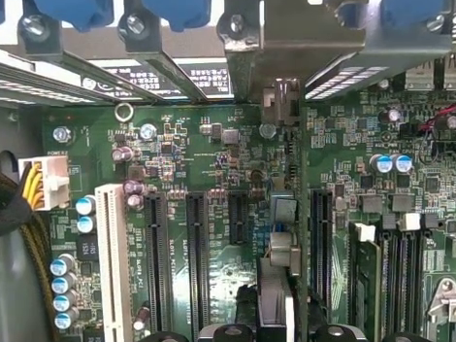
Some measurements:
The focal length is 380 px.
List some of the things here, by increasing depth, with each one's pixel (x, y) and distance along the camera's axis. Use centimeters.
- white power connector: [53, 169]; 17.1 cm
- blue silver capacitor: [86, 205]; 18.2 cm
- blue silver capacitor: [85, 224]; 18.3 cm
- blue silver capacitor: [380, 163]; 18.4 cm
- blue silver capacitor: [60, 266]; 18.5 cm
- blue silver capacitor: [61, 285]; 18.5 cm
- black expansion slot: [321, 200]; 18.6 cm
- blue silver capacitor: [66, 301]; 18.6 cm
- blue silver capacitor: [63, 321]; 18.6 cm
- black expansion slot: [238, 200]; 18.8 cm
- black expansion slot: [196, 202]; 18.8 cm
- black expansion slot: [160, 295]; 19.3 cm

